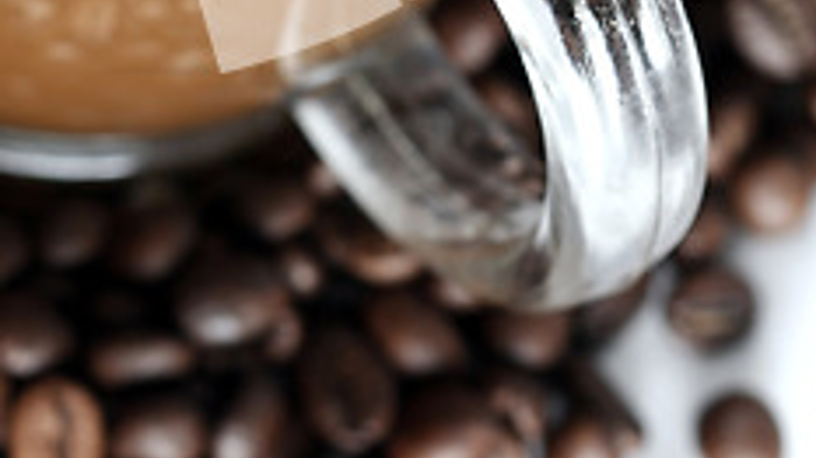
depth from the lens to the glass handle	11 in.
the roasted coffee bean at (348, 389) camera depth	13 in.
